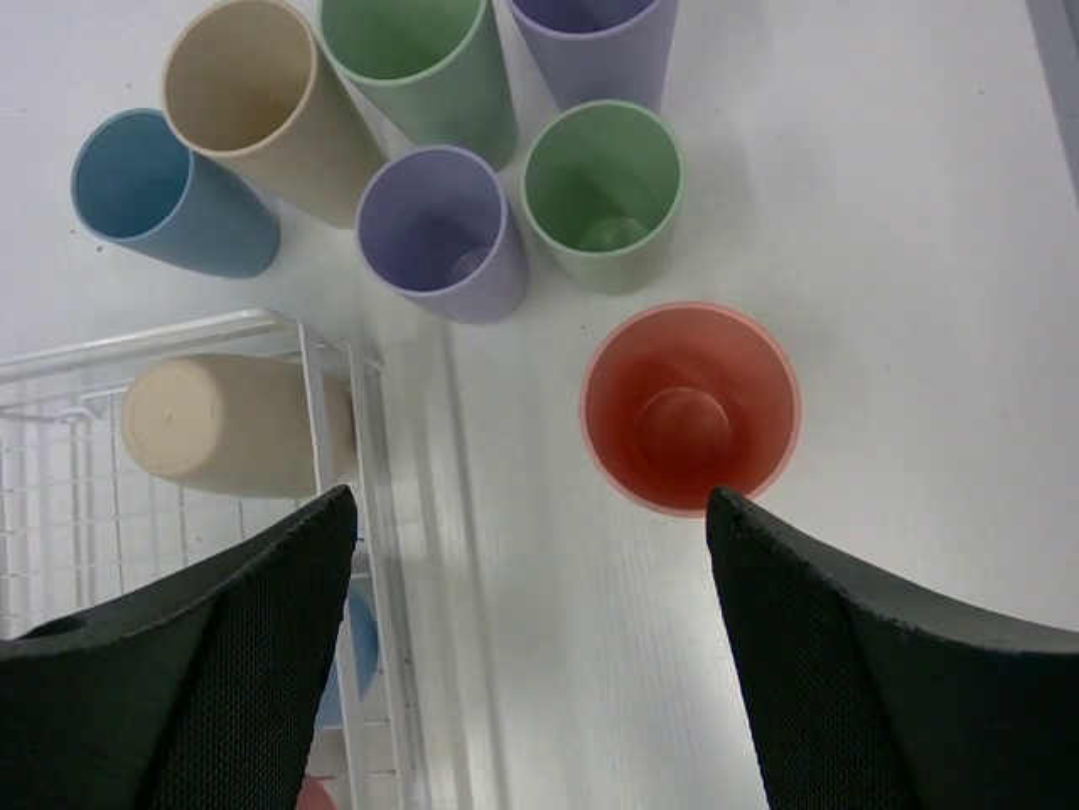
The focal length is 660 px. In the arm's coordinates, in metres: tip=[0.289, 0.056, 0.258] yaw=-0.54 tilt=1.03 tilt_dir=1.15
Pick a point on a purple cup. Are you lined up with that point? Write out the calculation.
Purple cup: at (597, 49)
Where the gripper would land if lowered straight down: (618, 505)
Error right in the image ≈ 0.007 m, ignoring height (the point only appears left of the landing spot because of the viewpoint)
Error up in the image ≈ 0.207 m
Image right, in the arm's axes = (cos(yaw), sin(yaw)) = (cos(-0.54), sin(-0.54)) = (0.858, -0.514)
Image up, in the arm's axes = (-sin(yaw), cos(yaw)) = (0.514, 0.858)
Move = error right × image right + error up × image up = 0.007 × (0.858, -0.514) + 0.207 × (0.514, 0.858) = (0.112, 0.174) m
Goal = tip + move = (0.289, 0.056) + (0.112, 0.174) = (0.401, 0.230) m
Distance to move = √(0.112² + 0.174²) = 0.207 m
Lined up (within 0.02 m)? 0.207 ≥ 0.02, so no
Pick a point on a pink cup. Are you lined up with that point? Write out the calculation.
Pink cup: at (692, 404)
Where the gripper would land if lowered straight down: (618, 505)
Error right in the image ≈ 0.045 m
Error up in the image ≈ 0.059 m
Image right, in the arm's axes = (cos(yaw), sin(yaw)) = (cos(-0.54), sin(-0.54)) = (0.858, -0.514)
Image up, in the arm's axes = (-sin(yaw), cos(yaw)) = (0.514, 0.858)
Move = error right × image right + error up × image up = 0.045 × (0.858, -0.514) + 0.059 × (0.514, 0.858) = (0.069, 0.027) m
Goal = tip + move = (0.289, 0.056) + (0.069, 0.027) = (0.358, 0.083) m
Distance to move = √(0.069² + 0.027²) = 0.074 m
Lined up (within 0.02 m)? 0.074 ≥ 0.02, so no
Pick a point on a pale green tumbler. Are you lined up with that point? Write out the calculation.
Pale green tumbler: at (604, 176)
Where the gripper would land if lowered straight down: (618, 505)
Error right in the image ≈ 0.002 m
Error up in the image ≈ 0.183 m
Image right, in the arm's axes = (cos(yaw), sin(yaw)) = (cos(-0.54), sin(-0.54)) = (0.858, -0.514)
Image up, in the arm's axes = (-sin(yaw), cos(yaw)) = (0.514, 0.858)
Move = error right × image right + error up × image up = 0.002 × (0.858, -0.514) + 0.183 × (0.514, 0.858) = (0.096, 0.156) m
Goal = tip + move = (0.289, 0.056) + (0.096, 0.156) = (0.385, 0.212) m
Distance to move = √(0.096² + 0.156²) = 0.183 m
Lined up (within 0.02 m)? 0.183 ≥ 0.02, so no
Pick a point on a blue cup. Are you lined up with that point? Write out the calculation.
Blue cup: at (147, 194)
Where the gripper would land if lowered straight down: (618, 505)
Error right in the image ≈ -0.278 m
Error up in the image ≈ 0.192 m
Image right, in the arm's axes = (cos(yaw), sin(yaw)) = (cos(-0.54), sin(-0.54)) = (0.858, -0.514)
Image up, in the arm's axes = (-sin(yaw), cos(yaw)) = (0.514, 0.858)
Move = error right × image right + error up × image up = -0.278 × (0.858, -0.514) + 0.192 × (0.514, 0.858) = (-0.140, 0.308) m
Goal = tip + move = (0.289, 0.056) + (-0.140, 0.308) = (0.149, 0.364) m
Distance to move = √((-0.140)² + 0.308²) = 0.338 m
Lined up (within 0.02 m)? 0.338 ≥ 0.02, so no
